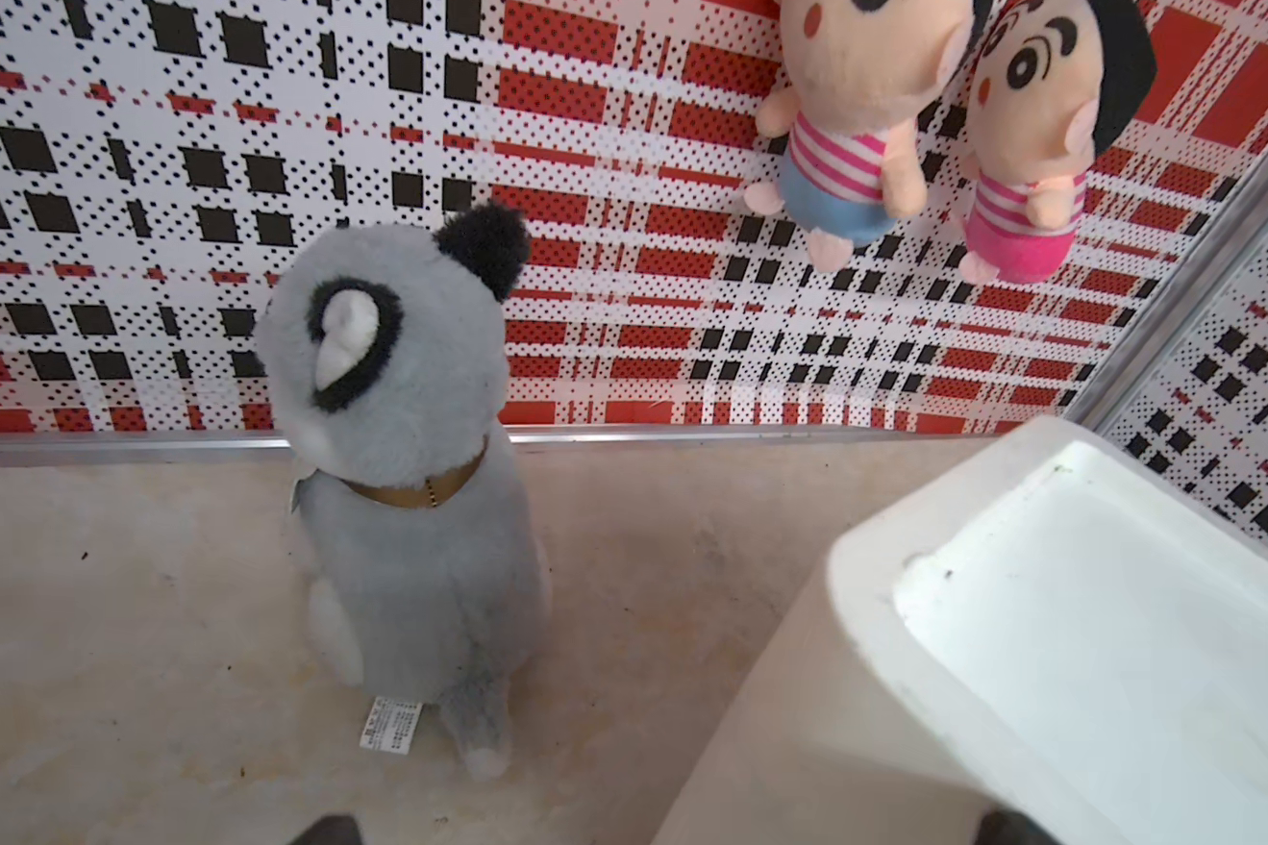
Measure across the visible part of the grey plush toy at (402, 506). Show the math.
Physical size ≈ 22.2 cm
Endpoints: (388, 226), (413, 701)
Size in the image = √((413 - 388)² + (701 - 226)²) = 476 px
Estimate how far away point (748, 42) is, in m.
0.428
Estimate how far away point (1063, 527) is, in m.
0.216
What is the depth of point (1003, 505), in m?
0.182
